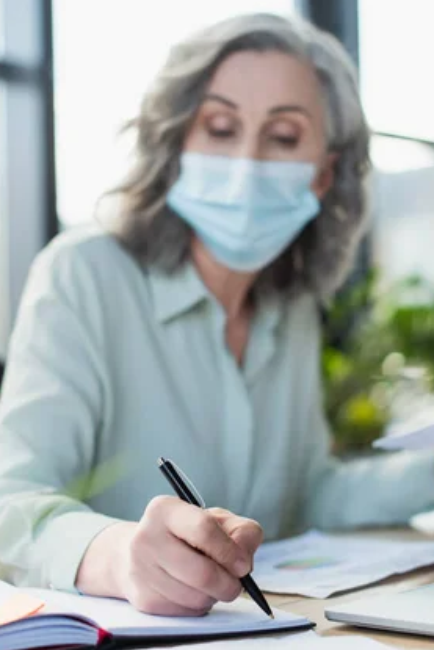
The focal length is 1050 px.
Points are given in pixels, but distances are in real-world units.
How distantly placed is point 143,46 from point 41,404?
142 centimetres

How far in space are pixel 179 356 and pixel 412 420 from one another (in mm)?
1365

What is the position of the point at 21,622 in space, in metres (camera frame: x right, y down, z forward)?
(-0.14, 0.22, 0.76)

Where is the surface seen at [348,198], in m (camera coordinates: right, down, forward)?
(0.22, -0.22, 1.79)

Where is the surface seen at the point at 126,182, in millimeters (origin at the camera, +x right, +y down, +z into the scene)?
(-138, -217, 1599)

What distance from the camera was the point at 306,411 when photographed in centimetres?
171

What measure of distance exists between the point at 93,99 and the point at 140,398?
1136 mm

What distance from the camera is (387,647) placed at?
2.57 ft

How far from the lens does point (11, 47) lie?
2287 mm

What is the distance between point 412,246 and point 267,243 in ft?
5.66

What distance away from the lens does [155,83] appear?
1556mm

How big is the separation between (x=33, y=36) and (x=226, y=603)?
1663mm

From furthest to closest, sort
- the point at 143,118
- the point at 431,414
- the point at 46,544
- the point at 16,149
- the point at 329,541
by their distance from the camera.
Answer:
the point at 431,414, the point at 16,149, the point at 143,118, the point at 329,541, the point at 46,544

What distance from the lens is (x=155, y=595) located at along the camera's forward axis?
867mm

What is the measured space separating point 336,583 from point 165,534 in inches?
10.8

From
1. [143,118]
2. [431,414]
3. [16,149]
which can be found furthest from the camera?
[431,414]

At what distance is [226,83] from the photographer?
1494 mm

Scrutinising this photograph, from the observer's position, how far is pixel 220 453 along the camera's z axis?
4.92 ft

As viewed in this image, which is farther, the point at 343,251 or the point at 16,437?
the point at 343,251

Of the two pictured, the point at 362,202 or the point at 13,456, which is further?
the point at 362,202

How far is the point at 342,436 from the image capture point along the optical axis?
2.41 m

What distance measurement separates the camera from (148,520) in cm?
87

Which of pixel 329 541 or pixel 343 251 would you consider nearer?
pixel 329 541
